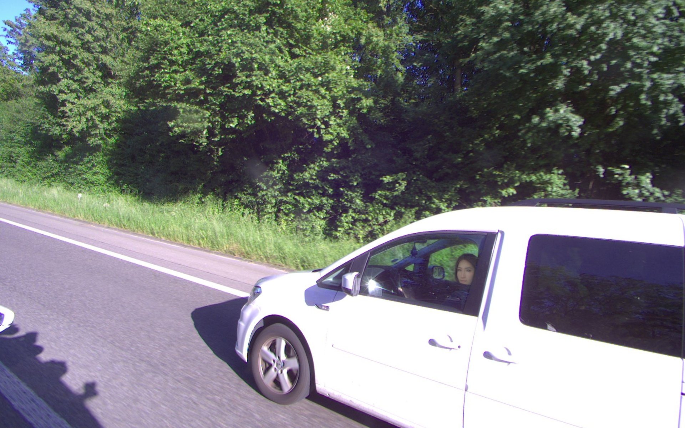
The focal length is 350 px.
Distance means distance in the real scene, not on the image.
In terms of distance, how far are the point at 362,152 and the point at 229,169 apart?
753cm

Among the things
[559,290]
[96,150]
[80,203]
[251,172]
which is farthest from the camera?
[96,150]

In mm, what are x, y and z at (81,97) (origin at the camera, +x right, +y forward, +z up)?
(-16745, 22476, 7773)

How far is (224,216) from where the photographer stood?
1509cm

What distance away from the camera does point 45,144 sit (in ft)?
91.5

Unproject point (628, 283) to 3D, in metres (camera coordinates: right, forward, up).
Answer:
(1.49, 1.85, -0.30)

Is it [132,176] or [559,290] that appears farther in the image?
[132,176]

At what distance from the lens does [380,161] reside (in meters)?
13.6

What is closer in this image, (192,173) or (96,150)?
(192,173)

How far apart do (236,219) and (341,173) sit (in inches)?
216

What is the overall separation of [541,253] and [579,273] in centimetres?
24

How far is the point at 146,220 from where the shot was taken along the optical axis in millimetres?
14059

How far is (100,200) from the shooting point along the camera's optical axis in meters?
19.3

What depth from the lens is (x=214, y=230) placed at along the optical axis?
476 inches

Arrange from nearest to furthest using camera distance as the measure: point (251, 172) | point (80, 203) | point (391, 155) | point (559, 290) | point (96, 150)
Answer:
point (559, 290) < point (391, 155) < point (251, 172) < point (80, 203) < point (96, 150)

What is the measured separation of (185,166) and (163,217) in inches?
172

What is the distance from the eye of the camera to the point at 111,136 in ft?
80.0

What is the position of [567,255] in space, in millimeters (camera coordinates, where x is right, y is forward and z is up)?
(1319, 2079, -182)

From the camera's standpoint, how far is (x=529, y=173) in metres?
10.0

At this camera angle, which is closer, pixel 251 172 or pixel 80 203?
pixel 251 172

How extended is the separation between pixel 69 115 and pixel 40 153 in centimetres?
910

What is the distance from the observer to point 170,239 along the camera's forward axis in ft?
42.0

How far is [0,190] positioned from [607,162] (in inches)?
1295
